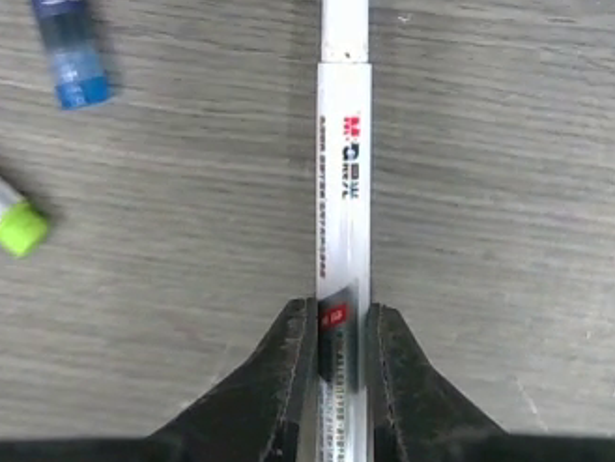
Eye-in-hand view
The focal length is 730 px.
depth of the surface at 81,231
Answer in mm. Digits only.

158

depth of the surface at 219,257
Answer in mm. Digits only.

158

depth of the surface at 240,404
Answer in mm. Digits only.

92

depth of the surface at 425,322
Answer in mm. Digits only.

160

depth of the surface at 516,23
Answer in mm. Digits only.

144

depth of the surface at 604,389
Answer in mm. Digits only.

162

